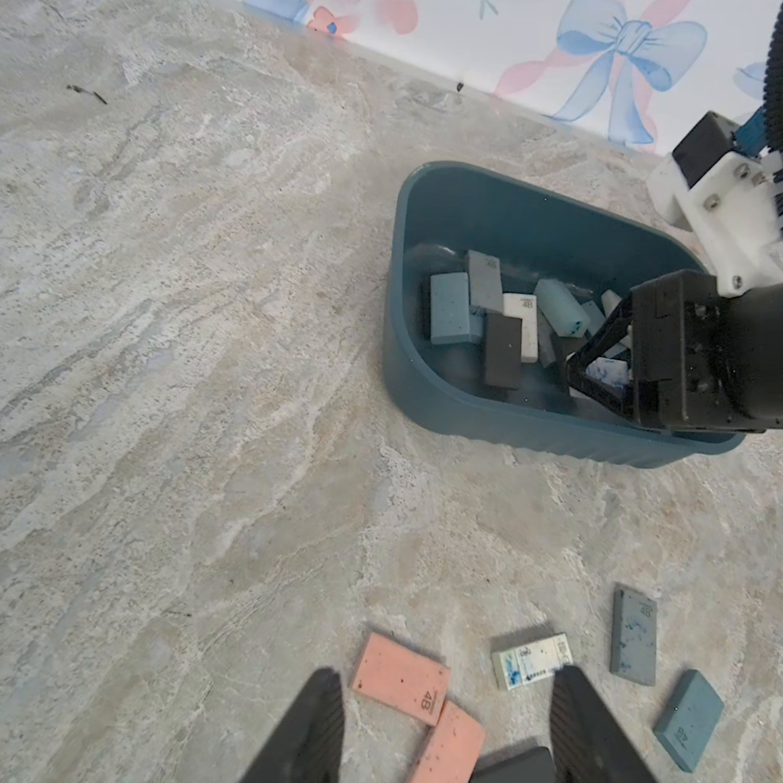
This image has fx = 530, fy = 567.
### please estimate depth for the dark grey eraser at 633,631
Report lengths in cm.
It's roughly 31.0 cm from the lens.

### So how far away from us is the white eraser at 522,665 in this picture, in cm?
The depth is 27.7 cm.

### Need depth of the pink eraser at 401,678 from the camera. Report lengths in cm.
Approximately 25.4 cm.

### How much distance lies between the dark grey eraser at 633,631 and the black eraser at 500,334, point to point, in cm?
Around 18.4 cm.

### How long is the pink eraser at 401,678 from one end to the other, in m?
Maybe 0.045 m.

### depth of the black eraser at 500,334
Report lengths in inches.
The black eraser at 500,334 sits about 13.7 in away.

